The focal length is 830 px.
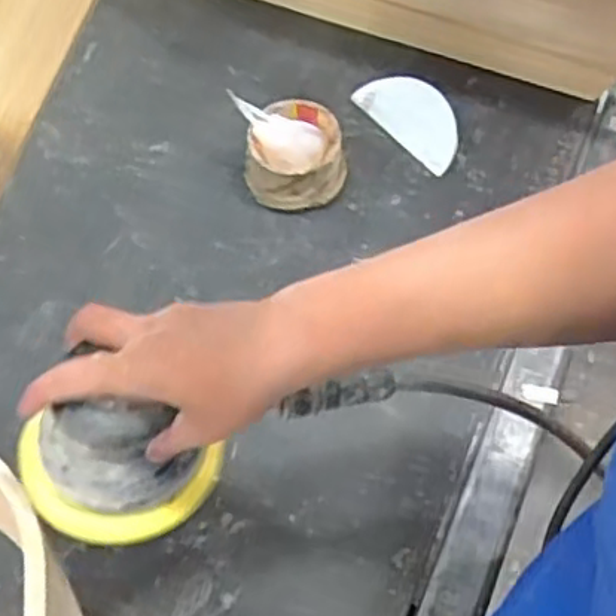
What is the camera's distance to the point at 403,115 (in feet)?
2.596

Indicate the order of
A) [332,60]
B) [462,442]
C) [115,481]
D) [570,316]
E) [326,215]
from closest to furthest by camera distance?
1. [570,316]
2. [115,481]
3. [462,442]
4. [326,215]
5. [332,60]

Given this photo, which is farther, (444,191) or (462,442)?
(444,191)

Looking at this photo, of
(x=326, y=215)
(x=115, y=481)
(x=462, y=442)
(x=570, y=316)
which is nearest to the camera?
(x=570, y=316)

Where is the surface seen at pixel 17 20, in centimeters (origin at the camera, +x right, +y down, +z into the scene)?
(-10.9, -10.8, 30.4)

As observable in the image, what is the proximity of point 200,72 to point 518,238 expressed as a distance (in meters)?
0.519

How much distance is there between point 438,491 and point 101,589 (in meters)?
0.258

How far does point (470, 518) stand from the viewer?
0.652m

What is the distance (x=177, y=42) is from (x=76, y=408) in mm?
525

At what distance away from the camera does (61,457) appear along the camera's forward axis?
489 mm

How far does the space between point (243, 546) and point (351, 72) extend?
0.467m

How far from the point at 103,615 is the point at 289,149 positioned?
40.9 centimetres

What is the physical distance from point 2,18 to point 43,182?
19.44 inches

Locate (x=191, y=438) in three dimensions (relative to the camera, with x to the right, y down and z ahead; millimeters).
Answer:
(-62, 69, 448)

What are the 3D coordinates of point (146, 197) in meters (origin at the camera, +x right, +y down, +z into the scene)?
(-0.151, -0.104, 0.768)

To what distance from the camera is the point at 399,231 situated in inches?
29.67

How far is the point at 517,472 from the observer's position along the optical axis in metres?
0.665

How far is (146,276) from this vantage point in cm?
73.1

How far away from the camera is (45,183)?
778 mm

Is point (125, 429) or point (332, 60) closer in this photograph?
point (125, 429)

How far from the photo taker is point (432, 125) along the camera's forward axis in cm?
79.0

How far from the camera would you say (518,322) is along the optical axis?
0.408 metres
